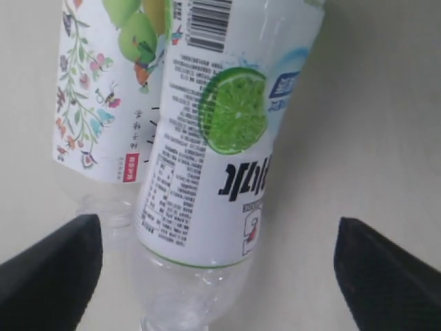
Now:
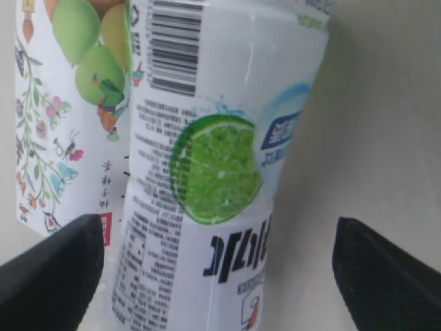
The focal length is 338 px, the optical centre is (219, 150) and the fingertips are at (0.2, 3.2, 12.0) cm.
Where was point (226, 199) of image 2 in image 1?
[240, 136]
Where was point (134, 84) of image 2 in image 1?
[171, 43]
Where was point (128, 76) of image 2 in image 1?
[165, 38]
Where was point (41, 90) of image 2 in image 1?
[87, 48]
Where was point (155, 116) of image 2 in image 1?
[189, 68]
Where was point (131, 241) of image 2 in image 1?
[162, 169]
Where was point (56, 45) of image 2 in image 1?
[104, 10]
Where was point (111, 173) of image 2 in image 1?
[141, 120]
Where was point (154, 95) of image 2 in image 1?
[189, 51]
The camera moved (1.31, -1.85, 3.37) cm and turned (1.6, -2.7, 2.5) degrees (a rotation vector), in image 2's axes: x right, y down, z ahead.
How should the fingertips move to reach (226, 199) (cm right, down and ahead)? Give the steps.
Same point in image 1: (240, 136)
Lens distortion: small
Without the rotation = (240, 136) rotated by (-1.6, 2.7, -2.5) degrees = (256, 144)
Parallax in y = 144 − 199 = -55 px
Pixels from centre = 144 − 150 = -6 px
Depth = (focal length × move down − pixels from centre × move ahead) ÷ parallax = (338 × (-1.85) − (-6) × 3.37) ÷ (-55) = (-625.3 − (-20.22)) ÷ (-55) = -605.08 ÷ (-55) = 11.0 cm
Right of the camera = (x − centre x) × depth ÷ focal length = (226 − 219) × 11.0 ÷ 338 = 0.2 cm
Down from the camera = (y − centre y) × depth ÷ focal length = (199 − 150) × 11.0 ÷ 338 = 1.6 cm
Offset = (right, down, depth) − fingertips = (0.2, 1.6, 11.0) − (0.2, 3.2, 12.0) = (0.0, -1.6, -1.0) cm
If I closed now, would that point be between the fingertips? no
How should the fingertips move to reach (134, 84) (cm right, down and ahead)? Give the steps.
Same point in image 1: (171, 43)
Lens distortion: small
Without the rotation = (171, 43) rotated by (-1.6, 2.7, -2.5) degrees = (183, 56)
Parallax in x = 183 − 134 = 49 px
Pixels from centre = 183 − 219 = -36 px
Depth = (focal length × move right − pixels from centre × move ahead) ÷ parallax = (338 × 1.31 − (-36) × 3.37) ÷ 49 = (442.78 − (-121.32)) ÷ 49 = 564.1 ÷ 49 = 11.5 cm
Right of the camera = (x − centre x) × depth ÷ focal length = (134 − 219) × 11.5 ÷ 338 = -2.9 cm
Down from the camera = (y − centre y) × depth ÷ focal length = (84 − 150) × 11.5 ÷ 338 = -2.2 cm
Offset = (right, down, depth) − fingertips = (-2.9, -2.2, 11.5) − (0.2, 3.2, 12.0) = (-3.1, -5.4, -0.5) cm
If I closed now, would that point be between the fingertips? no
